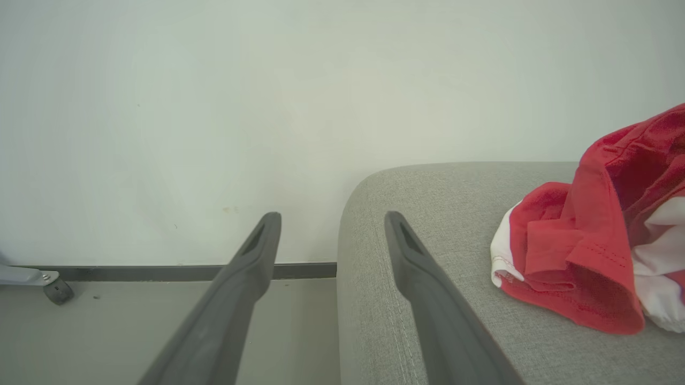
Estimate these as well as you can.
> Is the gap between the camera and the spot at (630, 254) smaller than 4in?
Nope.
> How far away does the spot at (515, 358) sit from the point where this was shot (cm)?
16.1
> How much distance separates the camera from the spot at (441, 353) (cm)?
6.1
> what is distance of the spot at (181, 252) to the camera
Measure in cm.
62.7
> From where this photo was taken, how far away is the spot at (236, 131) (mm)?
469
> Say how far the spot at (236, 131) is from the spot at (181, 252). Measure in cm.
35.2
